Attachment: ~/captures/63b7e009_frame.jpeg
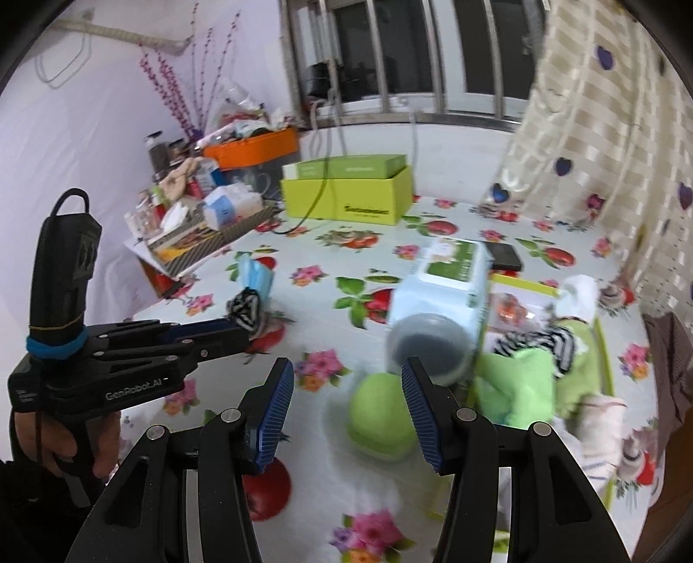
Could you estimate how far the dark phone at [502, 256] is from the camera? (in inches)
14.8 in
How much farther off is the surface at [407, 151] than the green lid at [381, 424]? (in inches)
16.5 in
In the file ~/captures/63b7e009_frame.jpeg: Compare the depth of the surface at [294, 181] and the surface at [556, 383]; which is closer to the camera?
the surface at [556, 383]
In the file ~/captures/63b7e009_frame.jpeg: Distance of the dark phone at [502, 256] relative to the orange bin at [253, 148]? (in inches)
24.6 in
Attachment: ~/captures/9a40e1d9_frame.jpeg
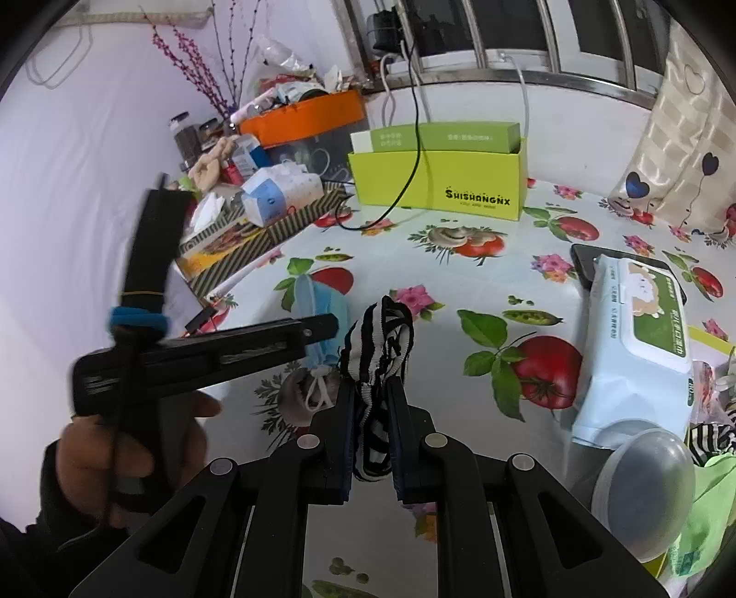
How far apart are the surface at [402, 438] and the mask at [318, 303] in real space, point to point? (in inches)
6.8 in
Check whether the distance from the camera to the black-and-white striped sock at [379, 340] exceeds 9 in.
no
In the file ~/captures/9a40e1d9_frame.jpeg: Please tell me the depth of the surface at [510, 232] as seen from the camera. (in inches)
12.5 in
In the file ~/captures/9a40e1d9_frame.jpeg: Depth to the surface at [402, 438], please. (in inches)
3.2 in
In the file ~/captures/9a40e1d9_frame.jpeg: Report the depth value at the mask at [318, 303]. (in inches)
9.4 in
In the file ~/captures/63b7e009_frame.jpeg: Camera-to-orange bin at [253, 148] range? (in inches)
23.2 in
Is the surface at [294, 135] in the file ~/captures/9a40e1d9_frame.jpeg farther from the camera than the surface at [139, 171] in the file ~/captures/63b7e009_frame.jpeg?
no
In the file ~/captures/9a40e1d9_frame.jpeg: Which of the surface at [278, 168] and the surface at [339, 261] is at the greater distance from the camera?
the surface at [278, 168]
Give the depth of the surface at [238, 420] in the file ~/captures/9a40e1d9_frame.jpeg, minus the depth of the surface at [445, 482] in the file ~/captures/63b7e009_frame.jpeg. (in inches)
2.2 in
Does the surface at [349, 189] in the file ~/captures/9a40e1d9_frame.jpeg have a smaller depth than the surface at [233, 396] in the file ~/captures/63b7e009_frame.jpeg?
no
